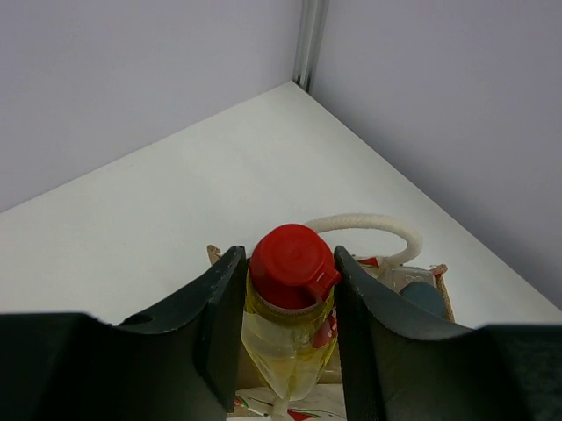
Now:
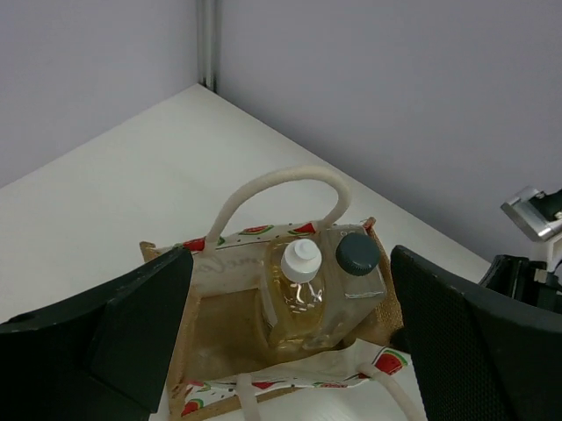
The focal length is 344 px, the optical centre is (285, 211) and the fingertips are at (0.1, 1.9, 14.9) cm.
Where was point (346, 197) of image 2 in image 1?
[415, 247]
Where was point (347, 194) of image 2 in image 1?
[417, 244]
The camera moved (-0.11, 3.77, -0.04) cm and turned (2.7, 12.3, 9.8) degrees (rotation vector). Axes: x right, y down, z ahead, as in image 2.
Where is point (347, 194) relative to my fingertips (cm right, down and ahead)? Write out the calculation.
In image 1: (417, 244)
Lens distortion: small
With the camera's turn undone = (417, 244) rotated by (-2.7, -12.3, -9.8) degrees = (343, 242)
Parallax in y = 242 − 194 = 48 px
Pixels from centre = 242 − 211 = 31 px
Depth = (focal length × move down − pixels from centre × move ahead) ÷ parallax = (344 × 3.77 − 31 × (-0.04)) ÷ 48 = (1296.88 − (-1.24)) ÷ 48 = 1298.12 ÷ 48 = 27.0 cm
Right of the camera = (x − centre x) × depth ÷ focal length = (347 − 285) × 27.0 ÷ 344 = 4.9 cm
Down from the camera = (y − centre y) × depth ÷ focal length = (194 − 211) × 27.0 ÷ 344 = -1.3 cm
Offset = (right, down, depth) − fingertips = (4.9, -1.3, 27.0) − (0.1, 1.9, 14.9) = (4.8, -3.2, 12.1) cm
Between the fingers? no
